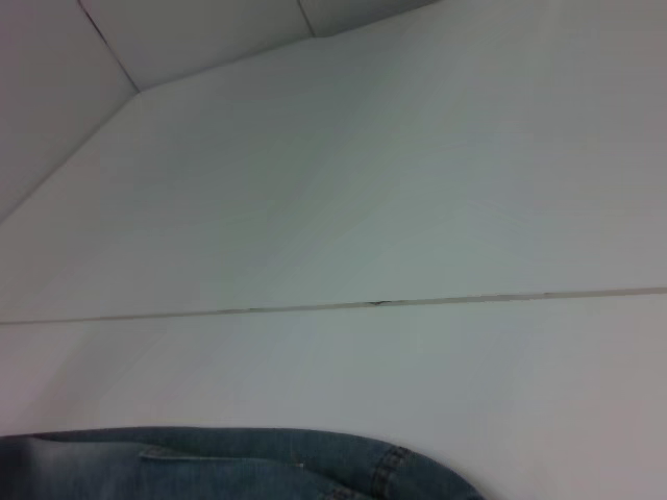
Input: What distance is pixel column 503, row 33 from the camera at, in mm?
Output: ~703 millimetres.
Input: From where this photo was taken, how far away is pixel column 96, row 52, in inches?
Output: ~43.0 inches.
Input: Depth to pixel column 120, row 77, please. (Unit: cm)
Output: ~113.5 centimetres.
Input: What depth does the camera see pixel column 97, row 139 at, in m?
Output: ~1.070 metres.
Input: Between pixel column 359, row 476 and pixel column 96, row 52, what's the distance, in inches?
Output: ~38.9 inches.
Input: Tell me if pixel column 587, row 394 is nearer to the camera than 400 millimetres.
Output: Yep.
